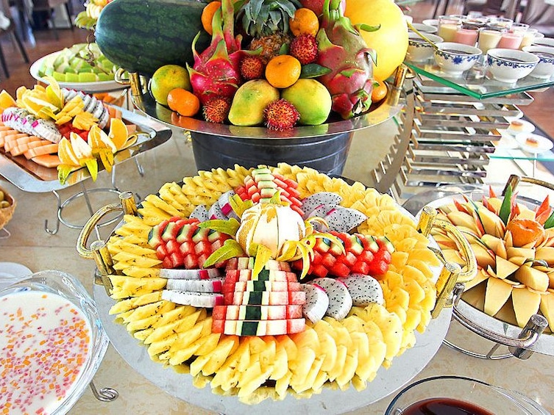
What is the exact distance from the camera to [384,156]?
167 cm

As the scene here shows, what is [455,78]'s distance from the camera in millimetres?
1007

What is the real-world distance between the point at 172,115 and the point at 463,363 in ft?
2.99

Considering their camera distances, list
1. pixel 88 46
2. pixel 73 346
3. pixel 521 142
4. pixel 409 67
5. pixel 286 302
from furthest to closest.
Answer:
pixel 88 46, pixel 521 142, pixel 409 67, pixel 73 346, pixel 286 302

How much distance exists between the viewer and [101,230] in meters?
1.25

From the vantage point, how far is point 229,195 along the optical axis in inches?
33.5

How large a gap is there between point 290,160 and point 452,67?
49cm

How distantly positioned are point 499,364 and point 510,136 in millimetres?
897

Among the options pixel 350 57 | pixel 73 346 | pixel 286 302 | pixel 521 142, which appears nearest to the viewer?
pixel 286 302

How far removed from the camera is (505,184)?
1.16 metres

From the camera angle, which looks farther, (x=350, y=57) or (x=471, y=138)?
(x=471, y=138)

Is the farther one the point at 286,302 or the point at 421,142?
the point at 421,142

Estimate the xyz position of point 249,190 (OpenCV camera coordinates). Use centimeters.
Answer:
(-6, -4, 84)

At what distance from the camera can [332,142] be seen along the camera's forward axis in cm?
112

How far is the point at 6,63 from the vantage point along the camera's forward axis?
407cm

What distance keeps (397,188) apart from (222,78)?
725mm

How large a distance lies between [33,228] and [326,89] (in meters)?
1.00

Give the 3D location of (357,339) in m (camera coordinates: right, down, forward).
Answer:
(0.12, 0.20, 0.58)

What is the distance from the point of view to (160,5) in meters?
1.08

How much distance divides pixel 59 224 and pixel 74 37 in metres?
4.77

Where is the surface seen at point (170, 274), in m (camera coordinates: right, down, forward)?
(-0.19, 0.12, 0.69)

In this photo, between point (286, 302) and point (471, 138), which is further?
point (471, 138)

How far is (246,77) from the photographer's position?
38.3 inches
